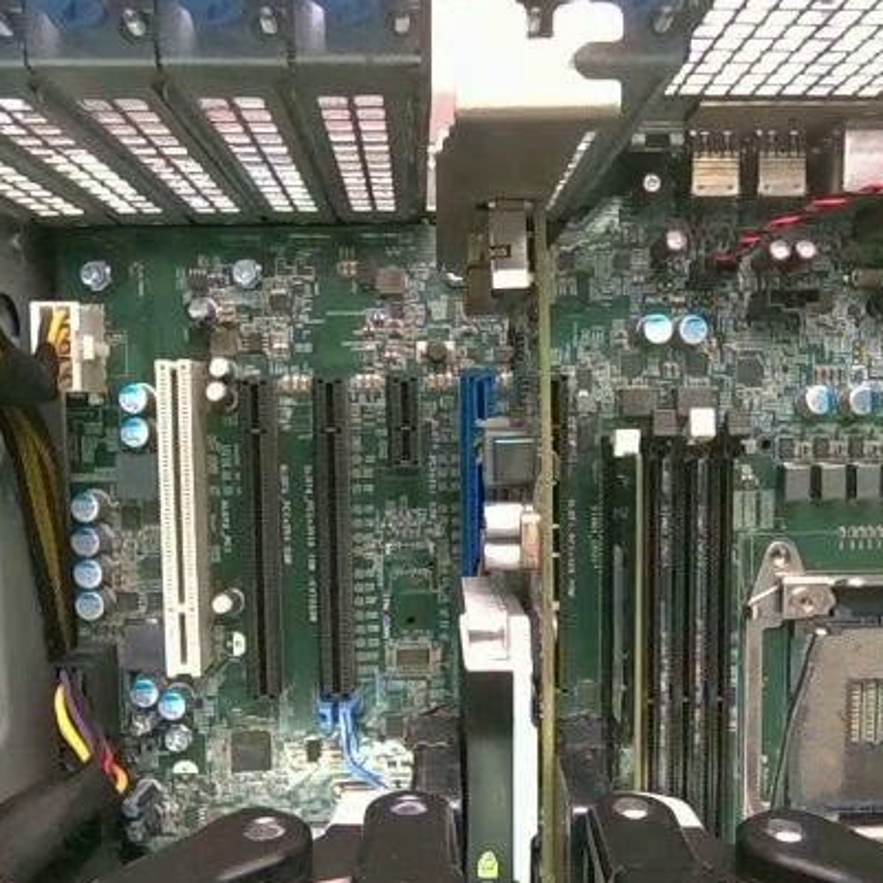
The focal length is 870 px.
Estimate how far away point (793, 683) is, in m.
0.25
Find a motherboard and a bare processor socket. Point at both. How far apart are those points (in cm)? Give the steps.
Motherboard: pixel (366, 293), depth ~ 24.3 cm
Bare processor socket: pixel (875, 703), depth ~ 25.4 cm
Gap in the image plane ~ 19.0 cm
Depth gap = 25.4 - 24.3 = 1.1 cm
Distance = sqrt(gap in the image plane**2 + depth gap**2) = sqrt(19.0**2 + 1.1**2) = 19.0 cm
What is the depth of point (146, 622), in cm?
24.4
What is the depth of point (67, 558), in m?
0.24
